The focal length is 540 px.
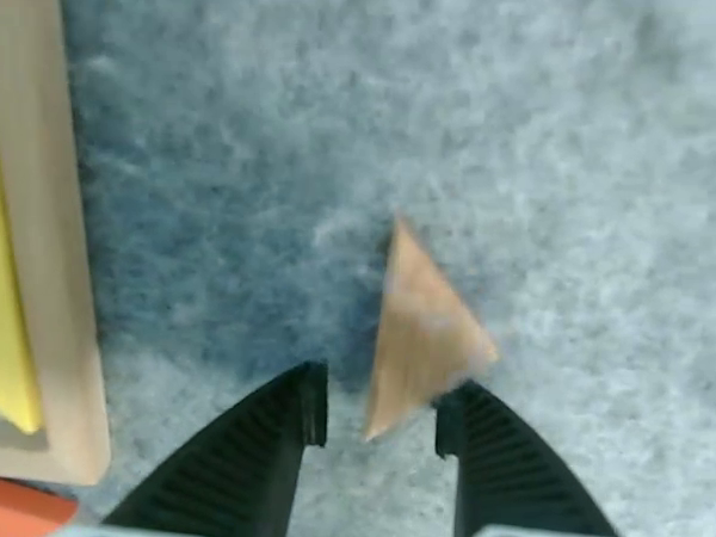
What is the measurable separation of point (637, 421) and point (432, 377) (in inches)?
1.89

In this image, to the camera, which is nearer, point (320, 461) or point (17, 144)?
point (17, 144)

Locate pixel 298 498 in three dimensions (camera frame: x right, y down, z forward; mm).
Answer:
(-15, 57, 133)

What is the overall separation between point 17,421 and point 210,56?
87mm

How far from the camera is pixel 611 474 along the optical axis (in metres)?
0.126

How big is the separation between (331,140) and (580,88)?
0.044 metres

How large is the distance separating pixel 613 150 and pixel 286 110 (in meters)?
0.058

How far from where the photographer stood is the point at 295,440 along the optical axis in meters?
0.107

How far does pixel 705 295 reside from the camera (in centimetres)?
10.7

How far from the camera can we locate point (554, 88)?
0.302 ft

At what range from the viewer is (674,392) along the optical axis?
11.6 centimetres

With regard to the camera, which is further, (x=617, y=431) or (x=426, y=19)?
(x=617, y=431)

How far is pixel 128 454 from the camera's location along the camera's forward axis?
12.8cm

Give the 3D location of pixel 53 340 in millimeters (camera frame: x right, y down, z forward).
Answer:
(-61, 14, 108)

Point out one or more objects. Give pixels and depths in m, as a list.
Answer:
- tan triangle [424, 334]: 0.111 m

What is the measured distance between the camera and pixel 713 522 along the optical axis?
132 millimetres

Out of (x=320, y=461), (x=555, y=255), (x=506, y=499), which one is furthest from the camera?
(x=320, y=461)

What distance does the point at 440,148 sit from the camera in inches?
3.81
